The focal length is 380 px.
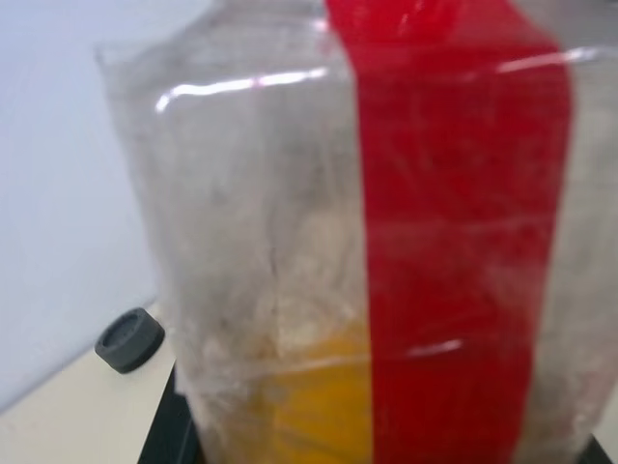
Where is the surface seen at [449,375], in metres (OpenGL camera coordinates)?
(0.035, -0.035, -0.095)

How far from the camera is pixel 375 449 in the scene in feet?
0.215

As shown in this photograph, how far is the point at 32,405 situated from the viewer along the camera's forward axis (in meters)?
0.417

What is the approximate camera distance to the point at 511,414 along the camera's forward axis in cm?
8.6

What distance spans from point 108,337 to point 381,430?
0.428 metres

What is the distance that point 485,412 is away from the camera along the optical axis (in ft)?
0.272

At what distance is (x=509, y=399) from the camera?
0.092 m

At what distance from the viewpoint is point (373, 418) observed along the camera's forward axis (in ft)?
0.239

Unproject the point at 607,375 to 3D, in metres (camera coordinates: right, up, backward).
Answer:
(0.103, -0.049, -0.128)

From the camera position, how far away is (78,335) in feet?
1.430

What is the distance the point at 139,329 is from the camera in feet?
1.240

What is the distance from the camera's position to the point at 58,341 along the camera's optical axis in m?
0.427

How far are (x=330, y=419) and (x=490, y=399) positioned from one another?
4.2cm

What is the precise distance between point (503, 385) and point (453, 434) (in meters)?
0.033

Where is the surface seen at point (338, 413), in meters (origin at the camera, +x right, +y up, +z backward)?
(0.006, -0.035, -0.075)
